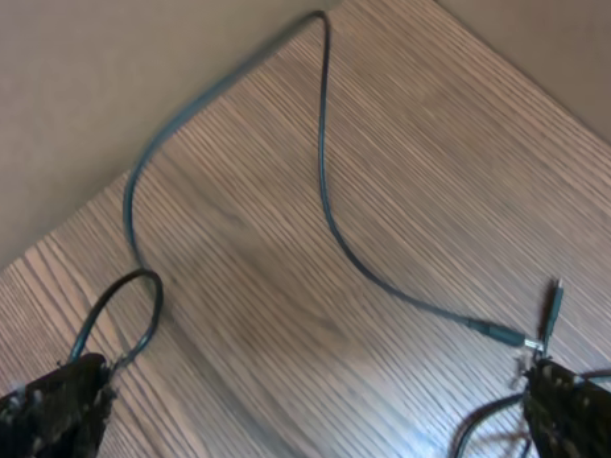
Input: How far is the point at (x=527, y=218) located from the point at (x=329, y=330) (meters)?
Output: Around 0.175 meters
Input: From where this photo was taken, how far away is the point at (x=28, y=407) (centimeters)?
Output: Around 7.1 centimeters
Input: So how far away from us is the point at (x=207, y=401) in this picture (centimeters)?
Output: Around 30.9 centimeters
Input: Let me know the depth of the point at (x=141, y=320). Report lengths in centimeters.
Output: Around 32.9 centimeters
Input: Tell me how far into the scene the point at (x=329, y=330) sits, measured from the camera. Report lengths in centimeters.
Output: Around 31.6 centimeters
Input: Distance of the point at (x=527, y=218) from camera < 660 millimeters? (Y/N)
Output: Y
